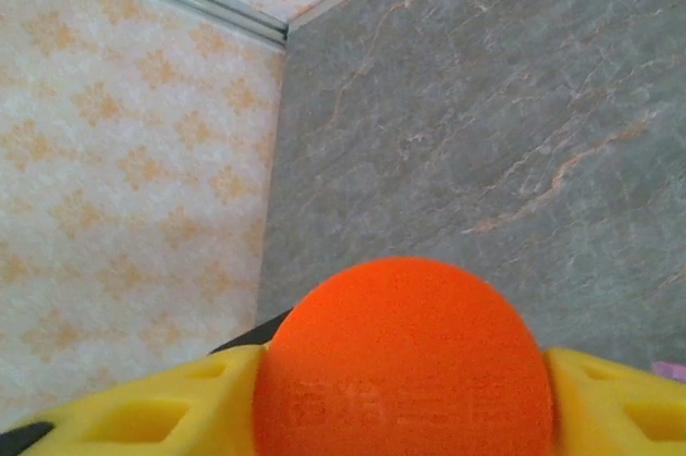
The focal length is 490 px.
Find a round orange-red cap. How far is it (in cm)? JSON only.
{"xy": [404, 376], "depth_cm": 8.5}
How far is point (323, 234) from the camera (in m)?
0.588
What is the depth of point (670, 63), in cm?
33.2
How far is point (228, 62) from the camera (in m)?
0.761
